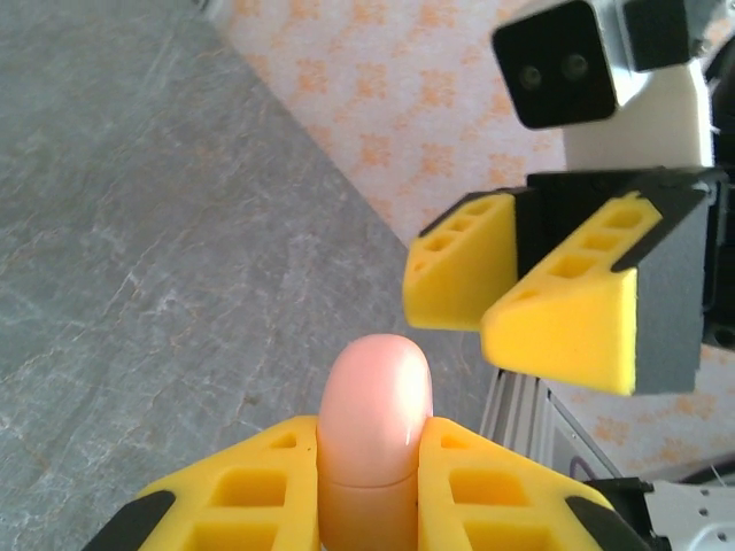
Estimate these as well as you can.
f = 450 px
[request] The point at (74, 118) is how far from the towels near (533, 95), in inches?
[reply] No towels in view
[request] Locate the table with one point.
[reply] (138, 230)
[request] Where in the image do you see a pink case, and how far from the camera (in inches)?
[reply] (376, 396), 3.2 inches
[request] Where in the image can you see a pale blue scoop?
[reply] Not in this picture
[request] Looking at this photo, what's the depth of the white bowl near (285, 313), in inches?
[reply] Not in this picture
